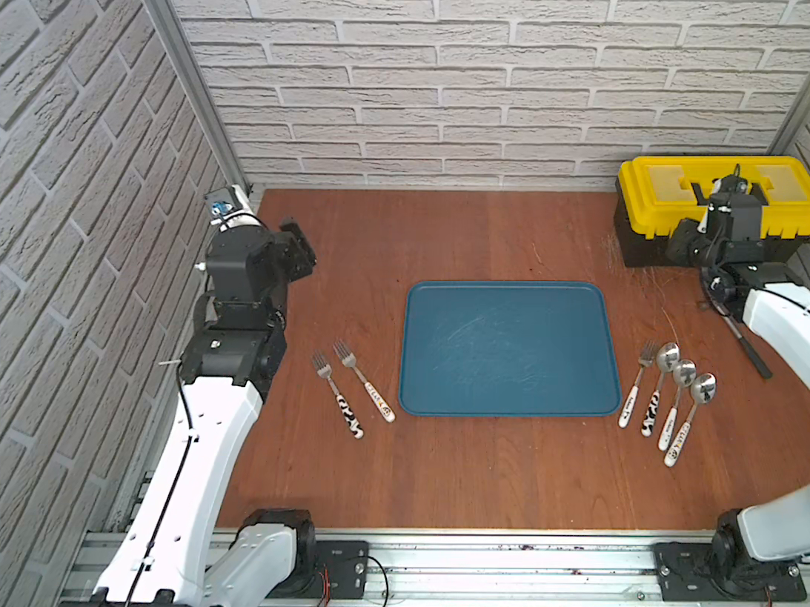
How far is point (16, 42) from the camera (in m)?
0.64
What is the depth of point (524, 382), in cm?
93.7
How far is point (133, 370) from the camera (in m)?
0.88
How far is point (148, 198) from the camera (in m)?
0.92
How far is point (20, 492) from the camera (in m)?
0.66
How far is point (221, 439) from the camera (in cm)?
46.6
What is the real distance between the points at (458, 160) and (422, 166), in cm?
8.2
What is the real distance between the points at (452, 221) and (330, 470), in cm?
55.6
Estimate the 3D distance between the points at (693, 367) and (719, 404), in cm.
7.1
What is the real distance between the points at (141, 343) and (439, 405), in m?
0.51
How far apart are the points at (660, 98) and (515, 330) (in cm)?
55.2
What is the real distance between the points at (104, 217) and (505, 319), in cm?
67.0
